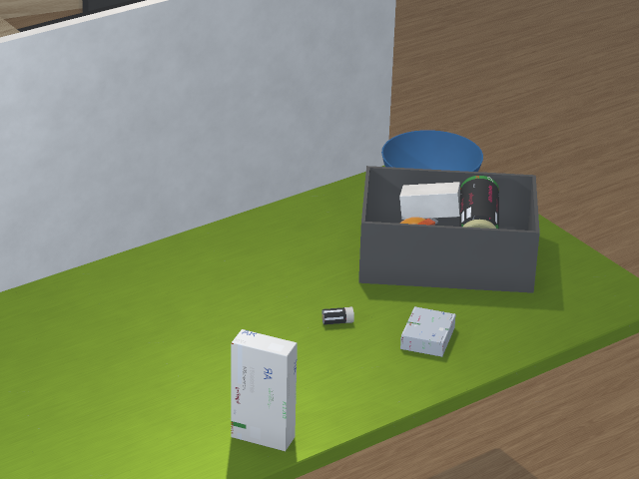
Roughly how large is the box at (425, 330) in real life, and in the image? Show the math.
Actual size ~ 7.5 cm
Opposite edges: (405, 327), (450, 335)
Size in pixels = sqrt((450 - 405)**2 + (335 - 327)**2) = 46 px
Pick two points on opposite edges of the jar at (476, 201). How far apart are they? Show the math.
Actual size ~ 6.5 cm
Opposite edges: (460, 201), (498, 201)
Size in pixels = 498 - 460 = 38 px
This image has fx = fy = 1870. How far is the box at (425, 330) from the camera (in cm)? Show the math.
Depth = focal length * actual size / size in pixels = 1870 * 7.5 / 46 = 304.9 cm
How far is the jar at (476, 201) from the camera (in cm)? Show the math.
Depth = focal length * actual size / size in pixels = 1870 * 6.5 / 38 = 319.9 cm
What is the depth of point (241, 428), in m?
2.81
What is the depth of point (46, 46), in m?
3.19
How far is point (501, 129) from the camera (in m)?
5.25
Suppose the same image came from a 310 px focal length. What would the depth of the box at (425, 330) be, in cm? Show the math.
Depth = focal length * actual size / size in pixels = 310 * 7.5 / 46 = 50.5 cm
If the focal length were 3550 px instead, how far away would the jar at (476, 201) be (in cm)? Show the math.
Depth = focal length * actual size / size in pixels = 3550 * 6.5 / 38 = 607.2 cm
